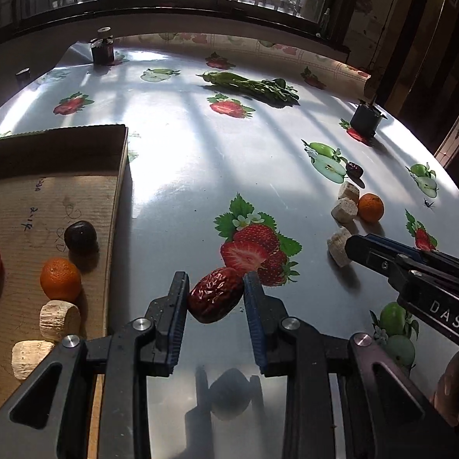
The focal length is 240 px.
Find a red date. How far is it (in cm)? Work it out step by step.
Position in the image: (216, 294)
Edge pixels: (200, 279), (230, 309)
Span in the image = sqrt((230 - 200)^2 + (309 - 279)^2) = 42 px
True span ≈ 2.0 cm
Distance from the camera = focal length * true span / span in the image = 240 * 2.0 / 42 = 11.4 cm
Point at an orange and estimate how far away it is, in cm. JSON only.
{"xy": [60, 279], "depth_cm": 12.7}
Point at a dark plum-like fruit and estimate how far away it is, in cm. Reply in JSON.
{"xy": [80, 235], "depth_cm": 15.7}
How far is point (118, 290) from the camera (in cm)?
15.8
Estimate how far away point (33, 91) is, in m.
0.33
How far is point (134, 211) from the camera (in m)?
0.20
